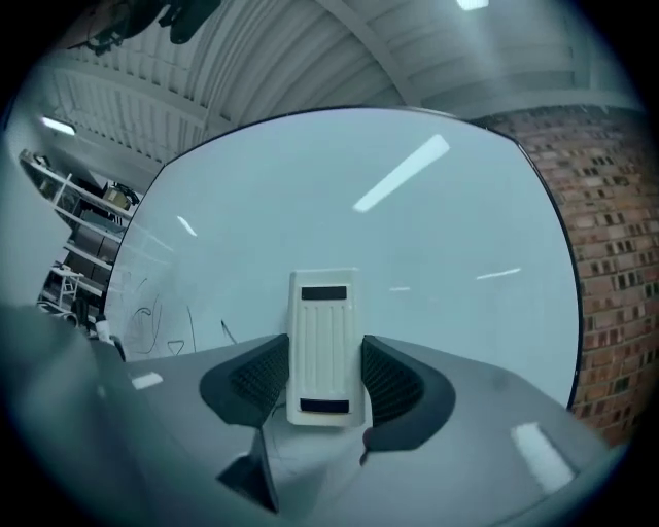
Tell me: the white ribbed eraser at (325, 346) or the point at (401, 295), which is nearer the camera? the white ribbed eraser at (325, 346)
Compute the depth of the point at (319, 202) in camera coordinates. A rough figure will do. 17 cm
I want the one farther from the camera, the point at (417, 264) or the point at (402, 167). the point at (402, 167)
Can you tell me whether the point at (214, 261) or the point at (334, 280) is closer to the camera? the point at (334, 280)
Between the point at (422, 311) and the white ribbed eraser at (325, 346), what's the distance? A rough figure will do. 9 cm
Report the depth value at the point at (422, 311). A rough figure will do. 12 cm
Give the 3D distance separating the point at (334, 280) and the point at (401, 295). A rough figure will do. 7 cm
